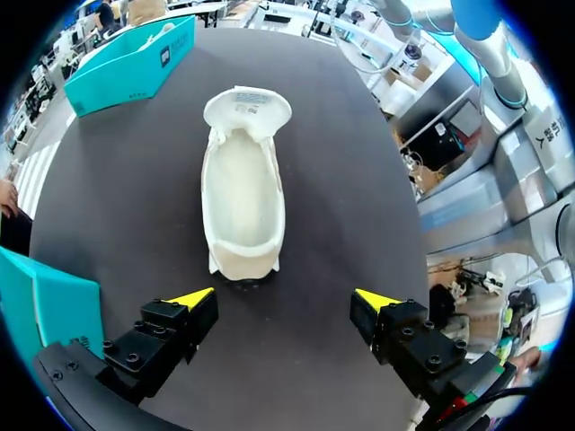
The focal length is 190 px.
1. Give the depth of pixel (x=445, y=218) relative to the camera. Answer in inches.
Estimated at 19.8 inches.
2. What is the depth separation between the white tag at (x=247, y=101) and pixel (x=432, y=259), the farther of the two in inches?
Just about 19.9 inches.
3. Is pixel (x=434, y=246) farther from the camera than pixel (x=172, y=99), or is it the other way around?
Pixel (x=434, y=246) sits farther back.
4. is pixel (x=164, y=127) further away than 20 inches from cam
No.
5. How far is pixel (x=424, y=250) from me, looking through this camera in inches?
Depth: 13.9 inches.
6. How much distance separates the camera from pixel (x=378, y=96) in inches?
I'd say 61.9 inches.
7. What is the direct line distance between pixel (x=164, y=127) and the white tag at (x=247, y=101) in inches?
Looks like 10.3 inches.
